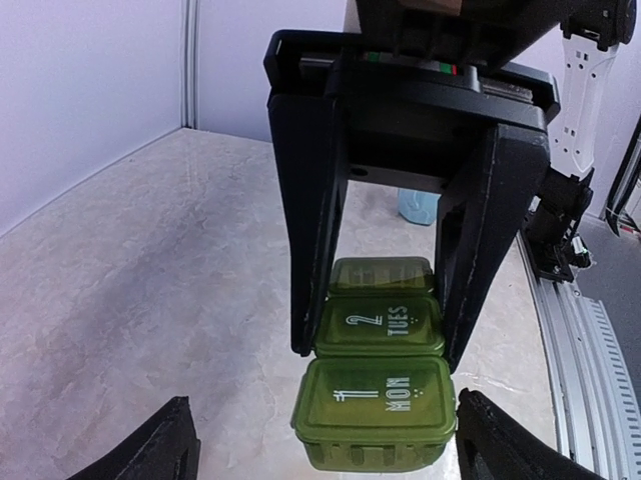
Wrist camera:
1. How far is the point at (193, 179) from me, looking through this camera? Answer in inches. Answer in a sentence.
The point at (193, 179) lies at roughly 21.2 in from the camera.
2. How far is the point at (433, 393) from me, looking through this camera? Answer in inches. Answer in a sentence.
The point at (433, 393) lies at roughly 3.2 in from the camera.
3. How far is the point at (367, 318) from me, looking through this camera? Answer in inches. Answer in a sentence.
The point at (367, 318) lies at roughly 4.2 in from the camera.
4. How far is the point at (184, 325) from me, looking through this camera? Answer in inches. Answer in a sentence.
The point at (184, 325) lies at roughly 12.1 in from the camera.
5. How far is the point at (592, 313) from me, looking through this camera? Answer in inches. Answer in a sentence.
The point at (592, 313) lies at roughly 14.8 in from the camera.
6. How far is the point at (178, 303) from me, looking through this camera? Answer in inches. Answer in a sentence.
The point at (178, 303) lies at roughly 13.0 in from the camera.
